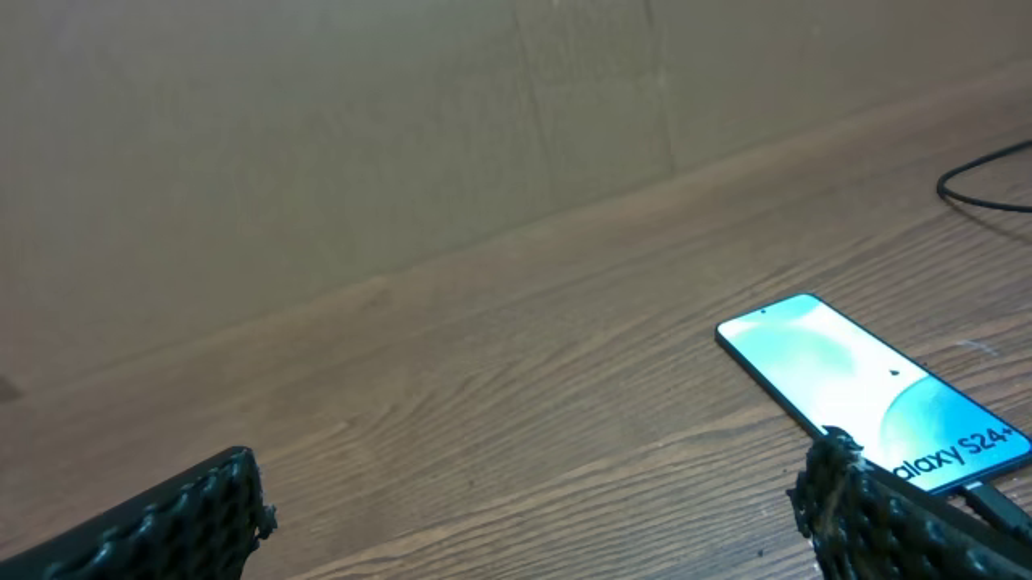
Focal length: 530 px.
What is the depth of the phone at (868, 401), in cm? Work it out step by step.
Physical span ≈ 15.5 cm
Edge pixels: (739, 316), (984, 477)
Span in pixels = √((984 - 739)² + (477 - 316)²) = 293 px
Distance from the camera = focal length · physical span / span in pixels = 530 · 15.5 / 293 = 28.0 cm
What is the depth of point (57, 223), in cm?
53.7
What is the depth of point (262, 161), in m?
0.549
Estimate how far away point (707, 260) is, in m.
0.457
